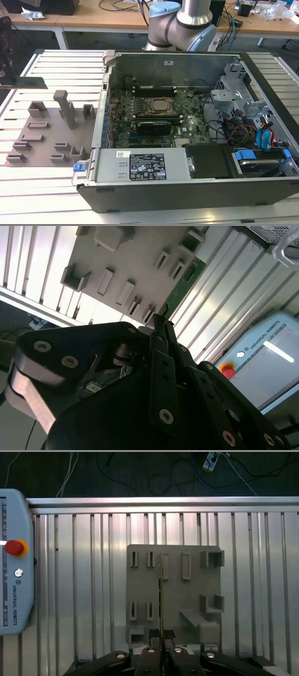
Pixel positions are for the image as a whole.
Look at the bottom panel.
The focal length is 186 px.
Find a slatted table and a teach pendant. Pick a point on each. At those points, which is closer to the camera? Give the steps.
Slatted table: at (84, 592), depth ≈ 40.3 cm
Teach pendant: at (14, 569), depth ≈ 36.6 cm
Depths: 36.6 < 40.3
Closer to the camera: teach pendant
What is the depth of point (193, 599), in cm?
40.4
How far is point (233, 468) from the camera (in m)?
1.27
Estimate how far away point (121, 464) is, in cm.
123.8
